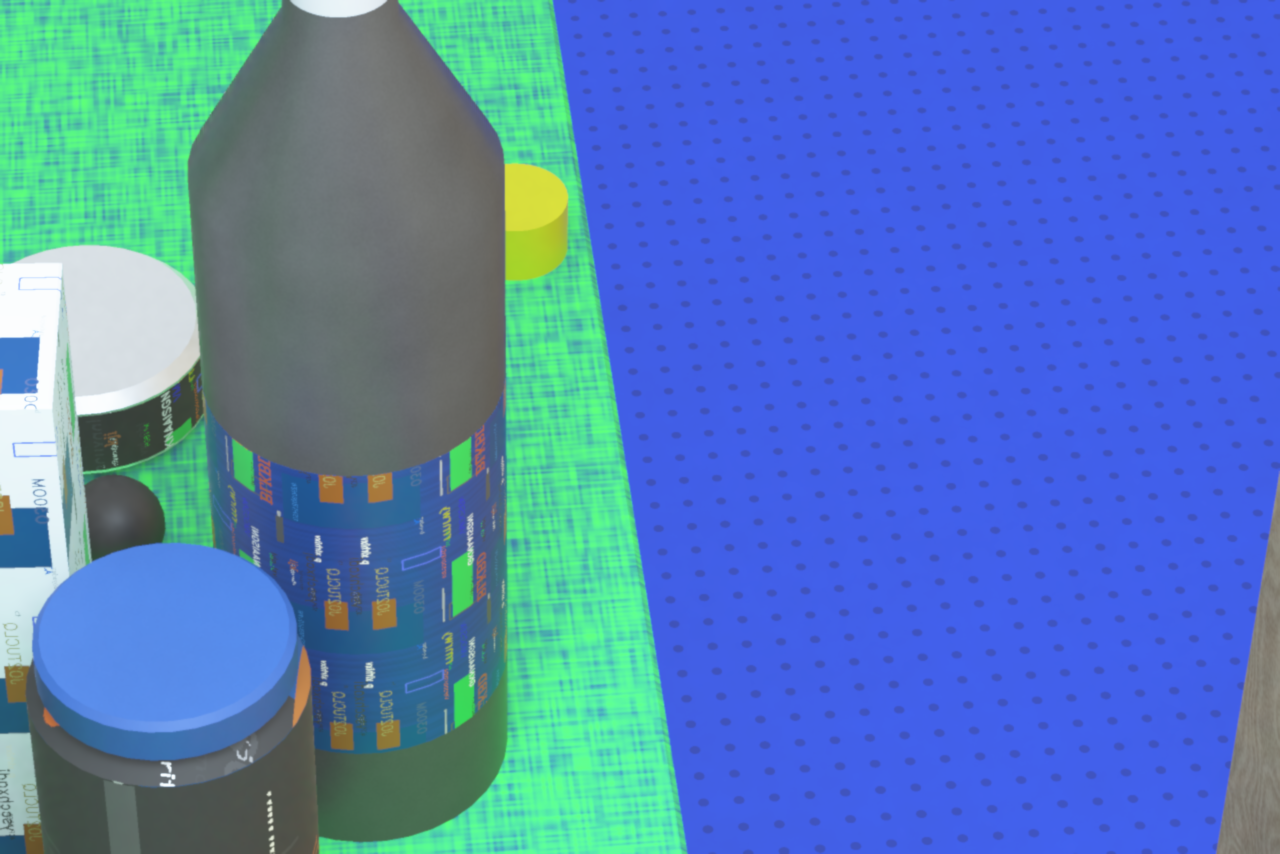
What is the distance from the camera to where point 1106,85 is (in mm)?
3095

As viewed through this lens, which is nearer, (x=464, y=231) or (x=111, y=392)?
(x=464, y=231)

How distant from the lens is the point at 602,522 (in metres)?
1.407

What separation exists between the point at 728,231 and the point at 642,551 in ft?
1.067

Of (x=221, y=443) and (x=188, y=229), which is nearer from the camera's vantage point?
(x=221, y=443)

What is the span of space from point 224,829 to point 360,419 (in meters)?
0.120

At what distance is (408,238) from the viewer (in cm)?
114.6

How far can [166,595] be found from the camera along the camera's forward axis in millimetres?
1165

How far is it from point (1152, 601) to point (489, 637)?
1.480 meters

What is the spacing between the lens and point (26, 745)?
124.2 centimetres

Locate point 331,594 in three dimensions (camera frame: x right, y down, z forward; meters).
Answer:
(-0.089, 0.049, 1.229)

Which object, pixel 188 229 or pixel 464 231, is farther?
pixel 188 229

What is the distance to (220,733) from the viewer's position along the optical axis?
113.7 cm

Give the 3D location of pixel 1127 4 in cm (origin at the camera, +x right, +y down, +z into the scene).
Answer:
(36.4, -31.5, 316.7)

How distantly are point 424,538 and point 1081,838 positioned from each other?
1394 mm

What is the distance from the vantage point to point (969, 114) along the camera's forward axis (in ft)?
10.064

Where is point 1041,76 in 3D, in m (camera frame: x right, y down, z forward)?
(0.294, -0.256, 3.102)

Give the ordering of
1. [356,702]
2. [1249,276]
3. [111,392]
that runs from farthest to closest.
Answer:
[1249,276], [111,392], [356,702]

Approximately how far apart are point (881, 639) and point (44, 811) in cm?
153.2

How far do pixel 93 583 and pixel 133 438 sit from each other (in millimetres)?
245

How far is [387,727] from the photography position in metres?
1.268

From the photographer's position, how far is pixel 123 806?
1147mm

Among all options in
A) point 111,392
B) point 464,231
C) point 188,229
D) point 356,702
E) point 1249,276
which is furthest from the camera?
point 1249,276
